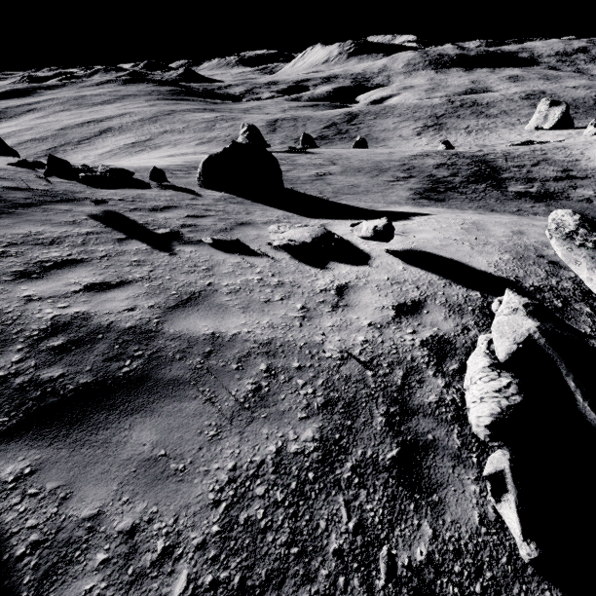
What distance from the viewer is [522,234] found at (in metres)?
8.02

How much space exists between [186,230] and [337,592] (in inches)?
256

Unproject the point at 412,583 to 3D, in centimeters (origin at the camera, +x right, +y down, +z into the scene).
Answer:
(70, 176, 189)

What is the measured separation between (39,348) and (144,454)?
1.69m

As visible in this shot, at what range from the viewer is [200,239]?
21.0 feet

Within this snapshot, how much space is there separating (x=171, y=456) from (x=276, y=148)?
5855cm

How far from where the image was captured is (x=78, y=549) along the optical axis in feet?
6.20

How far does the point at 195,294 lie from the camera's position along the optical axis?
428cm

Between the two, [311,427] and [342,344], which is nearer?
[311,427]

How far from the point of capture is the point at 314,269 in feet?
18.7

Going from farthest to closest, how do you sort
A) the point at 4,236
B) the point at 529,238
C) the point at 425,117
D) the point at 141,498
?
1. the point at 425,117
2. the point at 529,238
3. the point at 4,236
4. the point at 141,498

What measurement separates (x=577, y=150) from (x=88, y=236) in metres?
37.2

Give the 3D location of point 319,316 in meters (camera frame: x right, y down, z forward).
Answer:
(0.29, 0.25, 4.19)

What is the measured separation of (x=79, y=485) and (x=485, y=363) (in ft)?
10.7

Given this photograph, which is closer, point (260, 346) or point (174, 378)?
point (174, 378)

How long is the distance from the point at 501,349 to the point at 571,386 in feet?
1.83

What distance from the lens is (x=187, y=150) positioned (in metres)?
52.2

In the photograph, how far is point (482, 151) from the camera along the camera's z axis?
2696 centimetres

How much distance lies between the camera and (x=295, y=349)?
351 centimetres

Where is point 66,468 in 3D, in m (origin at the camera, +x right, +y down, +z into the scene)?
(-1.69, 1.25, 2.25)

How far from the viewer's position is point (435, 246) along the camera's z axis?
22.1ft

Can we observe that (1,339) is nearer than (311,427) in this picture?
No

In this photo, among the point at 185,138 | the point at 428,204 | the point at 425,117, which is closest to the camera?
the point at 428,204
